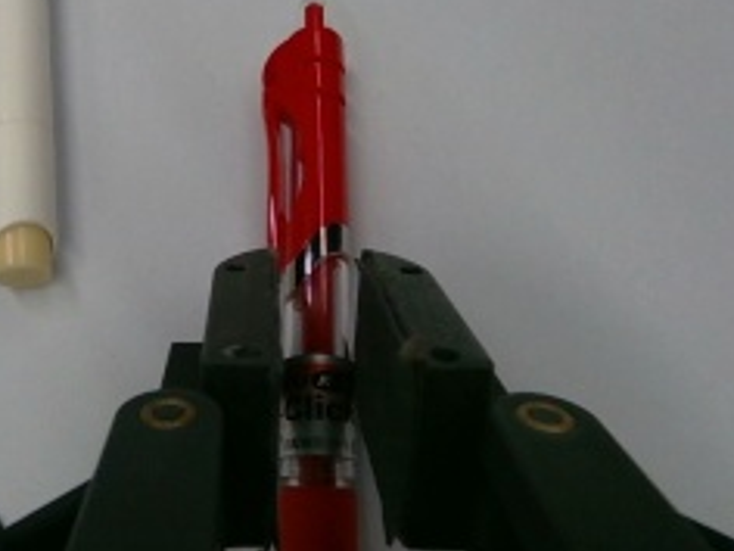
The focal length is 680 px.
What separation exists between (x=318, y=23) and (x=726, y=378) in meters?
0.093

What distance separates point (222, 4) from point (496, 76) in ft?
0.197

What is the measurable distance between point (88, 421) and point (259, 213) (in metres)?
0.046

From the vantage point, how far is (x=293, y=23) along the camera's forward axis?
143 millimetres

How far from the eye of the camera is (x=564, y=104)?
145mm

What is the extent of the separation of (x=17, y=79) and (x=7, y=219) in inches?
1.20

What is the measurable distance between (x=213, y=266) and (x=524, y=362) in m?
0.056

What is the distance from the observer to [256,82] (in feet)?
0.446

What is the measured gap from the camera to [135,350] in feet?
0.365

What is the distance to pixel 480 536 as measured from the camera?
2.89 inches

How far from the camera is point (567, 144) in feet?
0.462

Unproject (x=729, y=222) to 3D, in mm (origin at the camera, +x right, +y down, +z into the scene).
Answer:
(66, -10, 139)

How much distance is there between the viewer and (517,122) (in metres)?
0.141

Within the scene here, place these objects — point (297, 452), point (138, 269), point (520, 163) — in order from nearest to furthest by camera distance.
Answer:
point (297, 452)
point (138, 269)
point (520, 163)

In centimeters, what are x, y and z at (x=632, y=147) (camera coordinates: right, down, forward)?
(5.1, -2.5, 14.3)

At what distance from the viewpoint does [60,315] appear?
11.1 cm

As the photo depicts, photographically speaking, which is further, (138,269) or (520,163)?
(520,163)

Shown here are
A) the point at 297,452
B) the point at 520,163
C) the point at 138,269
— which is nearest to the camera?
the point at 297,452

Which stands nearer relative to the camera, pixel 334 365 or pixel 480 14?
pixel 334 365

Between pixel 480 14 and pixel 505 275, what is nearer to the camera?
pixel 505 275

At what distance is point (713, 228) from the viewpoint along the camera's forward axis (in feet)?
0.453

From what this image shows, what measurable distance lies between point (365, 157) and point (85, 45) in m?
0.064

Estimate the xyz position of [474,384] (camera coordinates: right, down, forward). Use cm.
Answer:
(1.0, 1.1, 7.2)
